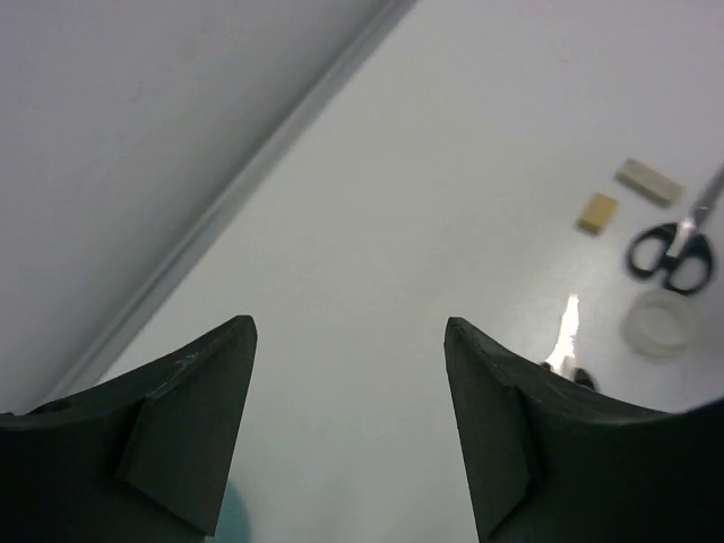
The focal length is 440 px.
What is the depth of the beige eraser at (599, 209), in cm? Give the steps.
True span ≈ 3.5 cm
Opposite edges: (588, 230), (607, 196)
Span in the image = √((607 - 588)² + (230 - 196)²) = 39 px
Distance = focal length · true span / span in the image = 440 · 3.5 / 39 = 39.5 cm
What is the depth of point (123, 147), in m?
0.441
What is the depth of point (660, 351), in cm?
35.0
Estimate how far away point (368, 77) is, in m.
0.537
